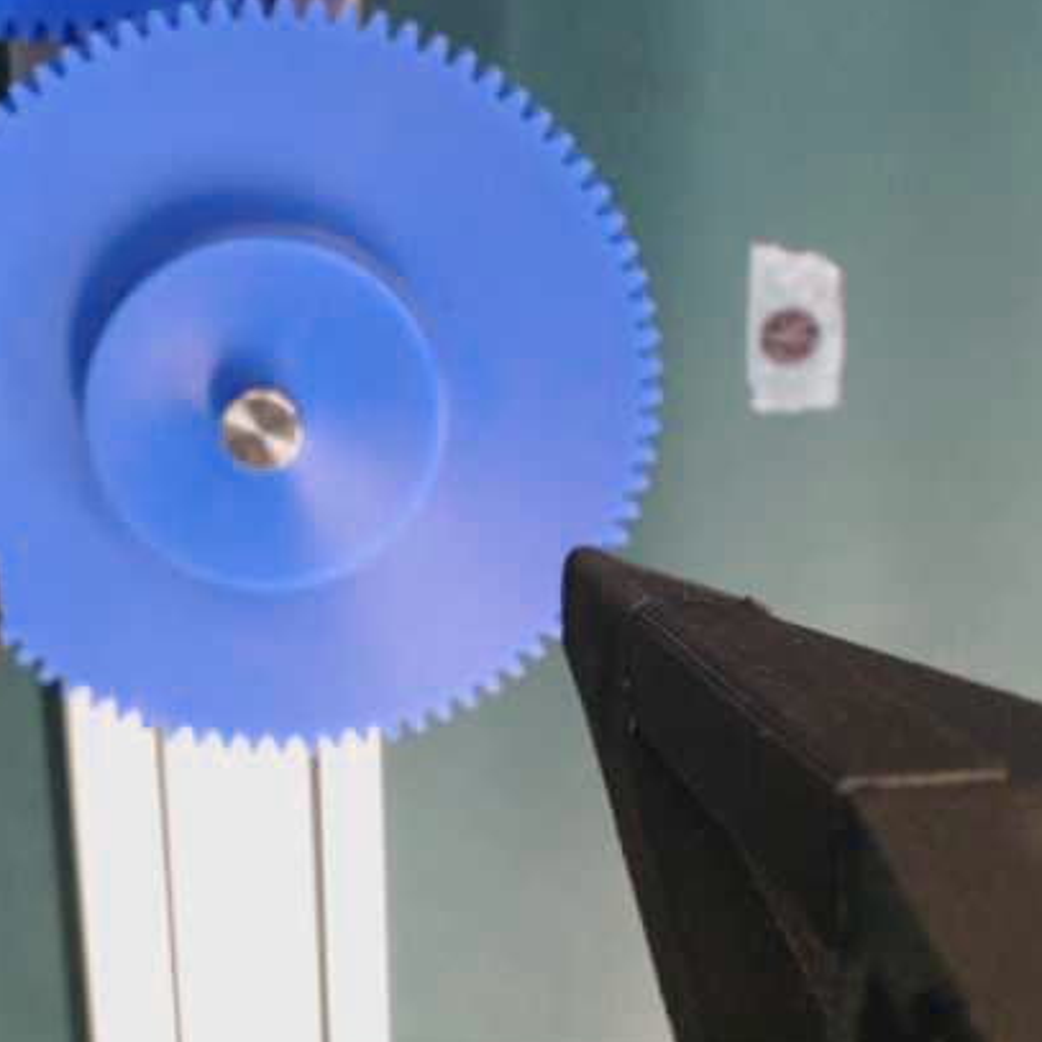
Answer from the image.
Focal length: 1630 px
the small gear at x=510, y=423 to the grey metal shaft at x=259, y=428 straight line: 4.2 cm
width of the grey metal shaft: 1.2 cm
